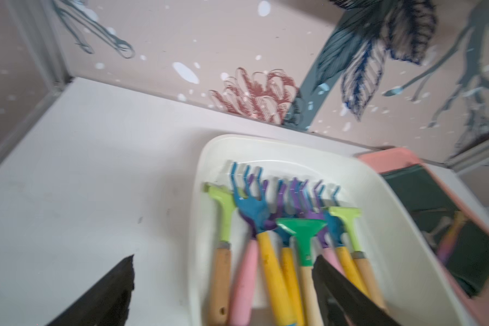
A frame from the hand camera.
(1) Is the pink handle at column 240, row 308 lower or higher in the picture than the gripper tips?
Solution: Lower.
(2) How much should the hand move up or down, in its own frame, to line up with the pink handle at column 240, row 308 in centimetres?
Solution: 16.1 cm down.
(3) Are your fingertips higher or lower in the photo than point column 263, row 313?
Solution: Higher.
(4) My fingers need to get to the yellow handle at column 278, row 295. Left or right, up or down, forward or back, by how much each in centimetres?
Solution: 6.8 cm right, 15.4 cm down and 7.0 cm forward.
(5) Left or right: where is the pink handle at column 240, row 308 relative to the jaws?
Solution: Right.
